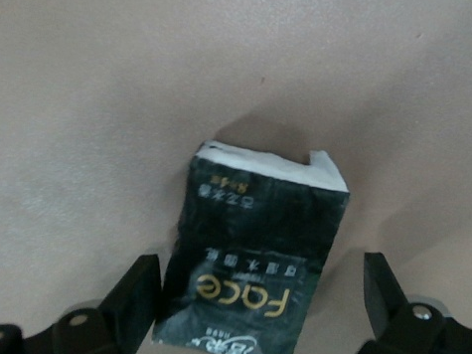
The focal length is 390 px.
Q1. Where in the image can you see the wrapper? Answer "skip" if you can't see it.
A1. (255, 256)

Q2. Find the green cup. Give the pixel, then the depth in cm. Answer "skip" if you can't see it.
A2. skip

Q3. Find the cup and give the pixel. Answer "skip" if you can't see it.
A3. skip

